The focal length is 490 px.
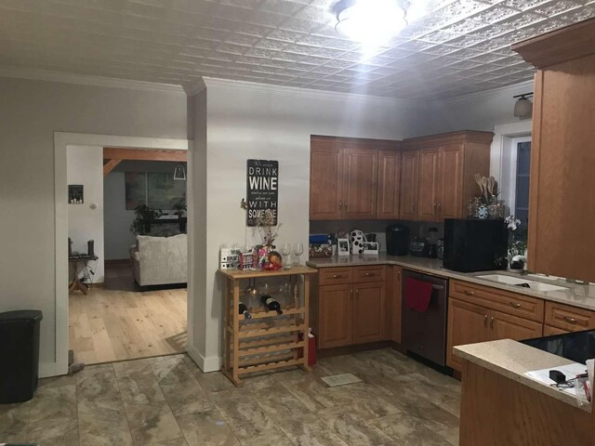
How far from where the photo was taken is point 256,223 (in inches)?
172

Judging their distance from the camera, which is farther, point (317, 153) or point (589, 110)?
point (317, 153)

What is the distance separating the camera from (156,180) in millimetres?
10375

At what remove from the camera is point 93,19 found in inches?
106

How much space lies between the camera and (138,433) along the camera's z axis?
124 inches

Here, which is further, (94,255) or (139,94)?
(94,255)

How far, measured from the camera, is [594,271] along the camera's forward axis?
154 centimetres

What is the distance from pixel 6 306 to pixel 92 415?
4.08ft

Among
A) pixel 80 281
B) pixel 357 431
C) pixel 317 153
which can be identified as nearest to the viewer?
pixel 357 431

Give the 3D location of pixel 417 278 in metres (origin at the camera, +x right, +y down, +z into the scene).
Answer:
(1.08, 0.50, 4.40)

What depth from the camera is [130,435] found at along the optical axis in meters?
3.14

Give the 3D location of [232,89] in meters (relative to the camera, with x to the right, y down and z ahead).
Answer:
(-0.56, -1.15, 4.20)

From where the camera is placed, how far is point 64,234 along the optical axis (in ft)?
13.3

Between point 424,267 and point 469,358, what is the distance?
2408 millimetres

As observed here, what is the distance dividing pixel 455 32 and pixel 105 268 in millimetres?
8322

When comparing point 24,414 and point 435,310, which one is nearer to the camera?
point 24,414

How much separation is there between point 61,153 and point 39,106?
403mm

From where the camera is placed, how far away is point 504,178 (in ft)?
14.6

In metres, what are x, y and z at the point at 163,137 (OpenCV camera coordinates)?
(-1.19, -0.76, 4.34)

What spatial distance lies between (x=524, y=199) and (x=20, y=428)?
4.32 m

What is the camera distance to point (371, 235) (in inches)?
208

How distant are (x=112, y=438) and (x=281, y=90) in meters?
3.05

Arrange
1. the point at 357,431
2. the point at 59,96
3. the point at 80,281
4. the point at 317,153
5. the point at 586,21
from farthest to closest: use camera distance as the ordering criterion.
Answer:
1. the point at 80,281
2. the point at 317,153
3. the point at 59,96
4. the point at 357,431
5. the point at 586,21
